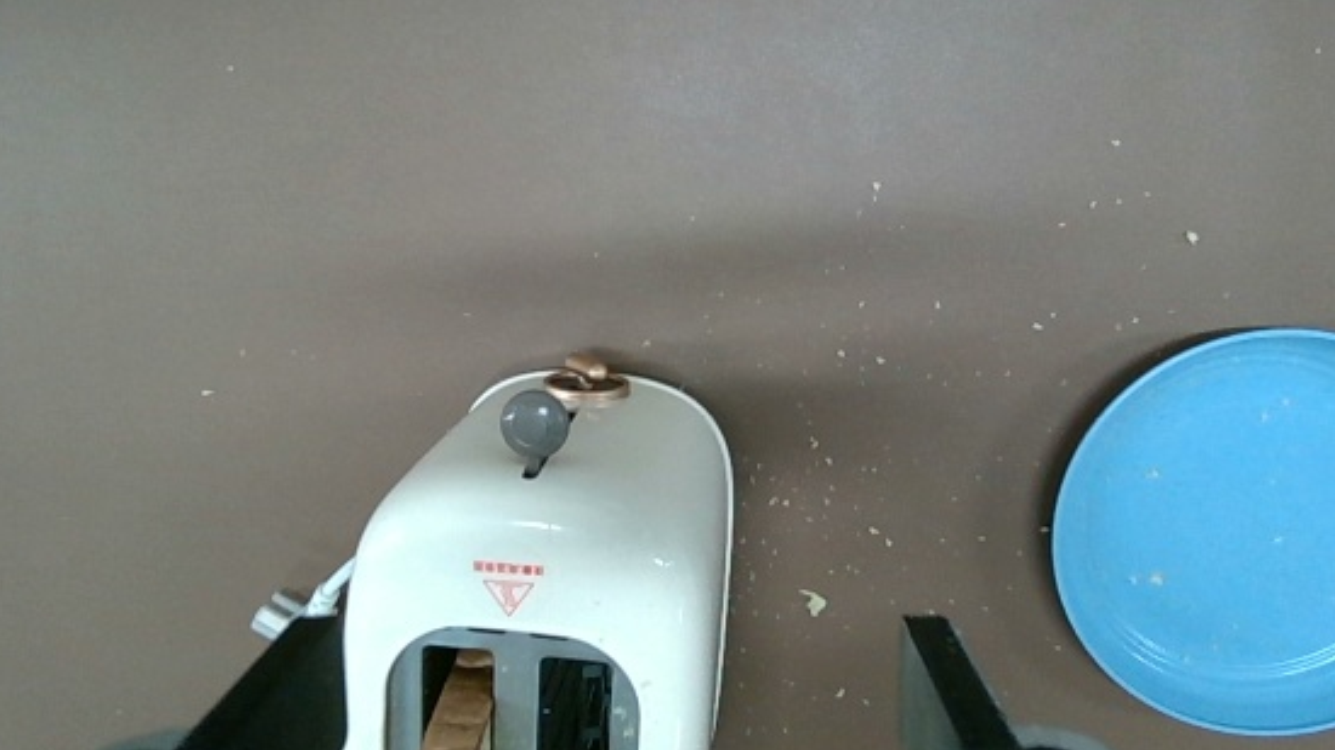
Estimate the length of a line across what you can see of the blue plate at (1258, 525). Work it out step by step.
Actual size ≈ 19.8 cm
Edges: (1252, 331), (1252, 736)
Size in pixels = 736 - 331 = 405 px
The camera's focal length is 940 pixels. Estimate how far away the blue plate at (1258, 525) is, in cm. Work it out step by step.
Distance = focal length × actual size / size in pixels = 940 × 19.8 / 405 = 46.0 cm
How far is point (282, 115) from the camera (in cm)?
46.2
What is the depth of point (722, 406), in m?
0.467
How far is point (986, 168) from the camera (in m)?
0.441
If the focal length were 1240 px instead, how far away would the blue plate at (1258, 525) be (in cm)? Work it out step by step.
Distance = focal length × actual size / size in pixels = 1240 × 19.8 / 405 = 60.6 cm
